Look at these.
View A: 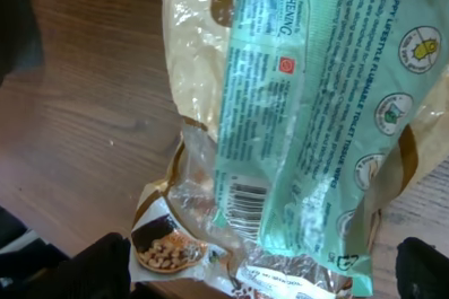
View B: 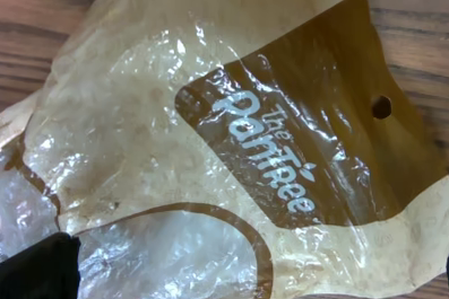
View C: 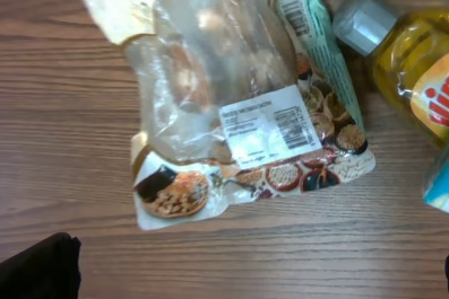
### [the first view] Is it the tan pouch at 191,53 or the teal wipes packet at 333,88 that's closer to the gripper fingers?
teal wipes packet

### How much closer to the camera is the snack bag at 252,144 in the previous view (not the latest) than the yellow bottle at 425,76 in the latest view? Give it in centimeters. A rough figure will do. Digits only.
8

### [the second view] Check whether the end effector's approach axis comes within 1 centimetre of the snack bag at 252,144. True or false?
False

